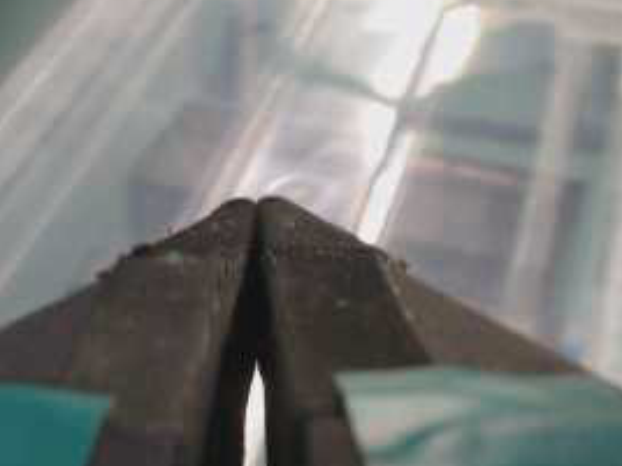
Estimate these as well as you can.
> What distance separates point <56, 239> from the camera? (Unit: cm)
Approximately 45.2 centimetres
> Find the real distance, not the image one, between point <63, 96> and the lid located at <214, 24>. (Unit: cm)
Approximately 7.8 centimetres
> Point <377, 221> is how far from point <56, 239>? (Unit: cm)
Approximately 10.2 centimetres
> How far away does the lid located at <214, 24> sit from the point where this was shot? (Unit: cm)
Approximately 51.5 centimetres
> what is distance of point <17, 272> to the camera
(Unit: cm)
Approximately 43.3 centimetres
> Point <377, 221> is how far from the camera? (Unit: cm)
Approximately 47.4 centimetres
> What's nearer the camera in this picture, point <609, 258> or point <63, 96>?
Point <609, 258>
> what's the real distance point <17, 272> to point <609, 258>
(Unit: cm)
Approximately 17.0 centimetres
